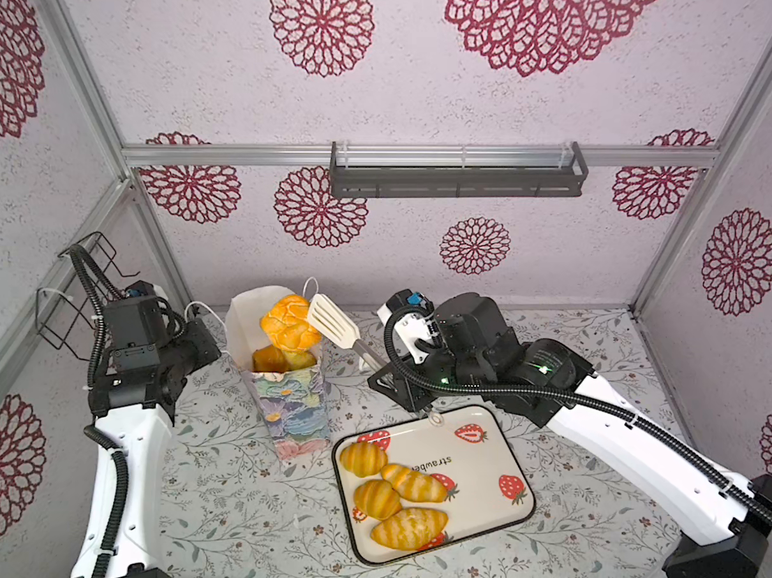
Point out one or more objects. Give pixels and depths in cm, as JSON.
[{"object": "striped roll", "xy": [422, 487], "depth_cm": 89.7}, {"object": "large oval striped loaf", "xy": [409, 528], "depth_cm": 83.2}]
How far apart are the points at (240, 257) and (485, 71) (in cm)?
67.4
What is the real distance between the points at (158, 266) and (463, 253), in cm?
73.4
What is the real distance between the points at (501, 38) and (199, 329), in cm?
69.2
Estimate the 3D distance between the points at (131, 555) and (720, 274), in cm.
113.1
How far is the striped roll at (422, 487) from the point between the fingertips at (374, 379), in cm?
31.5
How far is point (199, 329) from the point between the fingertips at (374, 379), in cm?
26.2
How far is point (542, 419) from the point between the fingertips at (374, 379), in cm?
26.5
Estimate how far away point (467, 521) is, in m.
0.876
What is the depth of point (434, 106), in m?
0.889
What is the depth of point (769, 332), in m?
0.869
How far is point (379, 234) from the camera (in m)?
1.118
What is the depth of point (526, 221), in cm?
109.5
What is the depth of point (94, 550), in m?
0.413
